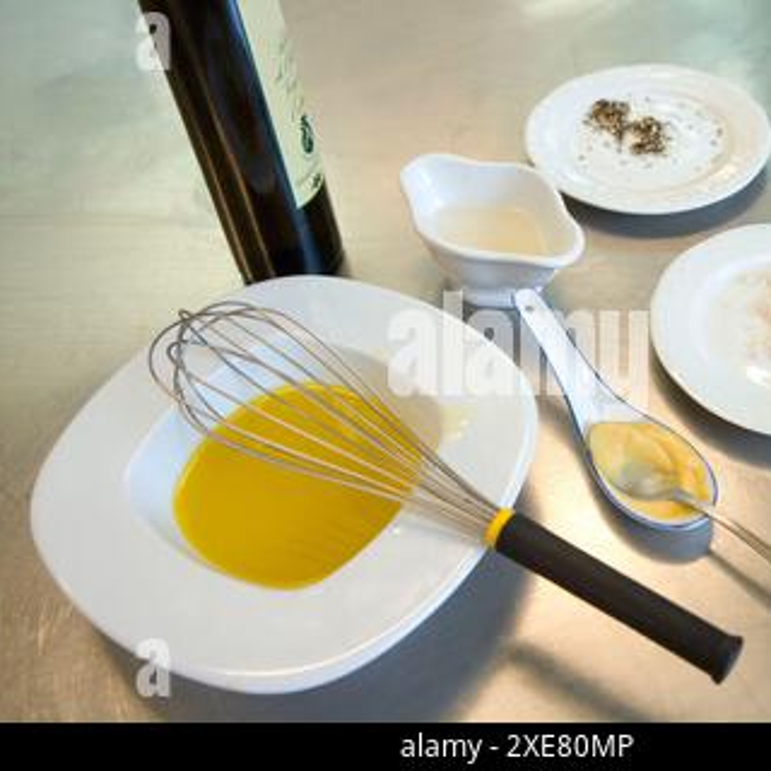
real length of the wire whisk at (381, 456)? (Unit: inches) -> Approx. 11.6 in
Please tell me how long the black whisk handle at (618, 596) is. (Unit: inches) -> Approx. 4.2 in
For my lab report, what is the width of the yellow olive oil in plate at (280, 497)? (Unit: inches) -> Approx. 4.5 in
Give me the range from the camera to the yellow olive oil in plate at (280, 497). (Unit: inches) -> Approx. 20.6 in
